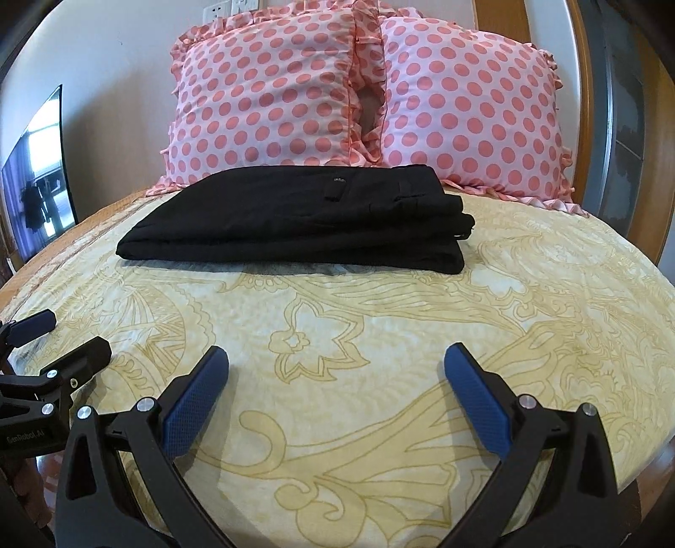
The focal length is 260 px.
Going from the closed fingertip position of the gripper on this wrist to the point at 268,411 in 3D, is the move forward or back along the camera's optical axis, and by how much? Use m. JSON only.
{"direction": "back", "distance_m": 0.037}

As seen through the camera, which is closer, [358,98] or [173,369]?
[173,369]

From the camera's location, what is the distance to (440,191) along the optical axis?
223 mm

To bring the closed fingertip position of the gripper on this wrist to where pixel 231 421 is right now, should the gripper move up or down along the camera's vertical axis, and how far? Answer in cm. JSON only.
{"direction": "down", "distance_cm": 2.3}

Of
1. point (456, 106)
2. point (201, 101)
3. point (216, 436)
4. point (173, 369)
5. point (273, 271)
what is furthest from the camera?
point (201, 101)

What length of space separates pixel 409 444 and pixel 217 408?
78 mm

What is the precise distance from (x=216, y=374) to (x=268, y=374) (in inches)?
0.95

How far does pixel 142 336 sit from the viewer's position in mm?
121

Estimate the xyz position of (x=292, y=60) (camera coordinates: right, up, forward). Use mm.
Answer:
(-87, 415, 370)

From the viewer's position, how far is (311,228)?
17.0 centimetres

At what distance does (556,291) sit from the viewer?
146 millimetres

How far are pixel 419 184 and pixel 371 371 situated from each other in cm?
20.5

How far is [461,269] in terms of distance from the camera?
16.8 centimetres

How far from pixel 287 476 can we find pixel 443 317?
111 millimetres

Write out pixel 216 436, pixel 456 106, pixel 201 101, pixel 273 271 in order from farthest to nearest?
pixel 201 101
pixel 456 106
pixel 273 271
pixel 216 436

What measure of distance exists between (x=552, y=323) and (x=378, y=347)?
0.116m

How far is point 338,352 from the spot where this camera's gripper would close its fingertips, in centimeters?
1.1

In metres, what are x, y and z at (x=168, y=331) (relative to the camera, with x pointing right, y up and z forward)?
(-0.098, -0.034, 0.126)

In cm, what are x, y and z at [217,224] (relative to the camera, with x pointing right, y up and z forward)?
(-9.0, 3.8, 17.8)

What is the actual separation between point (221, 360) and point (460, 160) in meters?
0.435

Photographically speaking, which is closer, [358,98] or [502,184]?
[502,184]

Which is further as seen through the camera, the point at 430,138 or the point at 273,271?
the point at 430,138

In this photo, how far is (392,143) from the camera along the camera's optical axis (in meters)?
0.413

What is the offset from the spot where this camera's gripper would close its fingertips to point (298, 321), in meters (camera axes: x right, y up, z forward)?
(-0.022, 0.012, 0.007)

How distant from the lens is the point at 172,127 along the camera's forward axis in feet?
1.610

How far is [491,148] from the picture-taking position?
34.0 centimetres

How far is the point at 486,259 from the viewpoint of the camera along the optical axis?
186 millimetres
